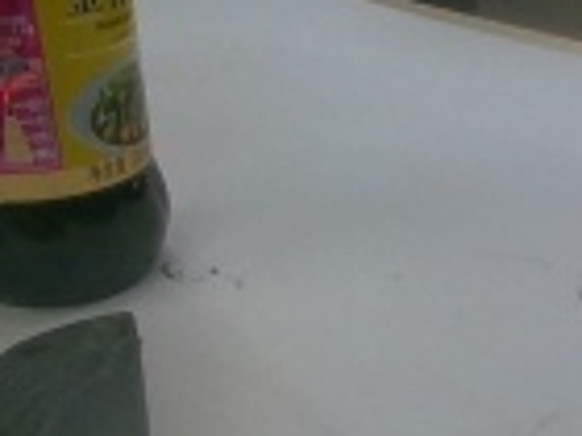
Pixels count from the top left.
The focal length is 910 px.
### What distance is there between the point at <525, 118> and the bottle at pixel <22, 60> (centimeters)? Round it.
25 cm.

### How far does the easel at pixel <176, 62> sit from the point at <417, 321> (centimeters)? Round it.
The camera can't see the easel from here.

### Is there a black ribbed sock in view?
No.

